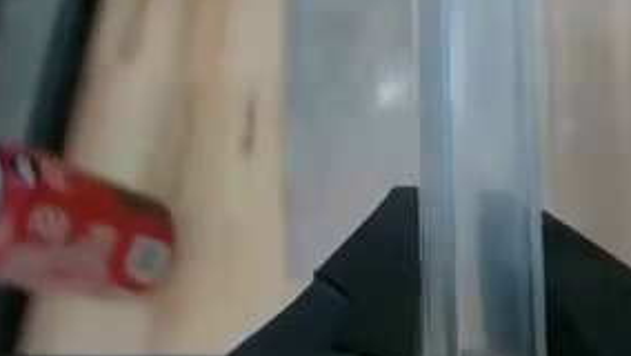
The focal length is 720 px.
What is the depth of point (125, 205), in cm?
38.0
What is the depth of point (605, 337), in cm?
6.3
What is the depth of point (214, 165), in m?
0.428
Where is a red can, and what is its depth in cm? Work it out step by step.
Location: (21, 223)
Endpoints: (29, 288), (52, 157)
Size in pixels = √((52 - 29)² + (288 - 157)²) = 133 px
True size ≈ 6.4 cm
Depth = focal length × true size / size in pixels = 720 × 6.4 / 133 = 34.6 cm
